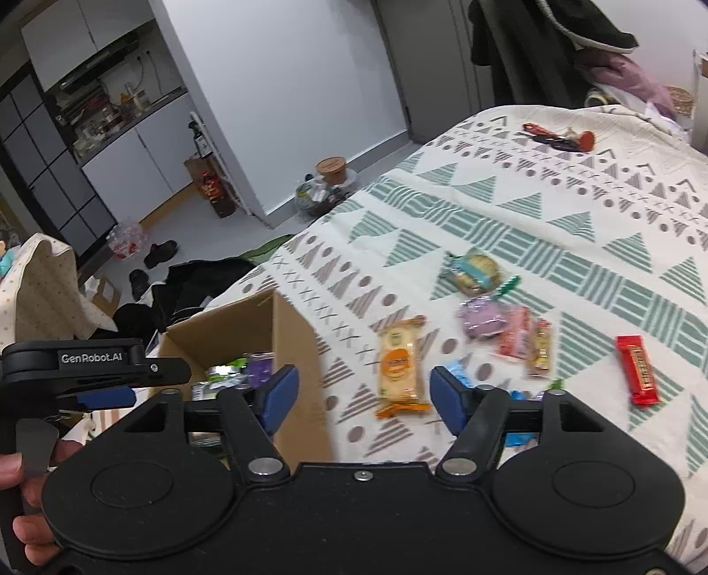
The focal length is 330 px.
Estimate the distance between the camera and pixel <628, 262>. Use centimetres. Answer: 29.7 centimeters.
Give the 3D distance separating pixel <275, 159> and pixel <389, 513>. Use centimetres. Answer: 149.2 centimeters.
I'm trying to tell which is farther from the camera, pixel <451, 138> or pixel <275, 159>. Answer: Pixel <275, 159>.
